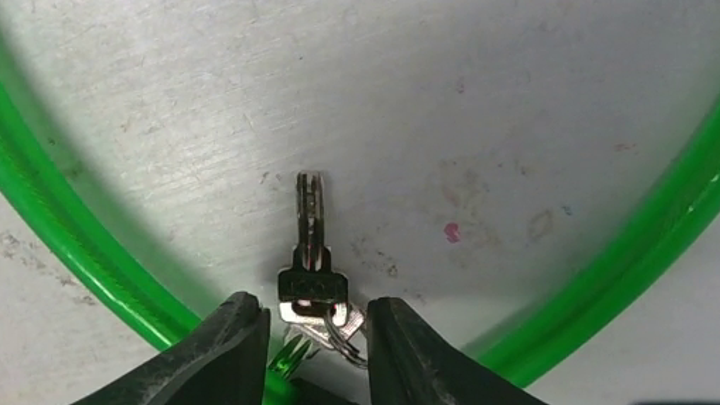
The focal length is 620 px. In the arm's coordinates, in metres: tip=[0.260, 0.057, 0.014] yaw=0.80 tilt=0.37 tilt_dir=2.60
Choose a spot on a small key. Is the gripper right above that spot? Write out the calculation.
Small key: at (311, 286)
Spot straight below the gripper: (314, 301)
Error right in the image ≈ -0.001 m
Error up in the image ≈ 0.004 m
Image right, in the arm's axes = (cos(yaw), sin(yaw)) = (cos(0.80), sin(0.80)) = (0.697, 0.717)
Image up, in the arm's axes = (-sin(yaw), cos(yaw)) = (-0.717, 0.697)
Move = error right * image right + error up * image up = -0.001 * (0.697, 0.717) + 0.004 * (-0.717, 0.697) = (-0.004, 0.002) m
Target = tip + move = (0.260, 0.057) + (-0.004, 0.002) = (0.256, 0.059) m
Distance to move = sqrt((-0.004)^2 + 0.002^2) = 0.004 m
Lined up (within 0.02 m)? 0.004 < 0.02, so yes
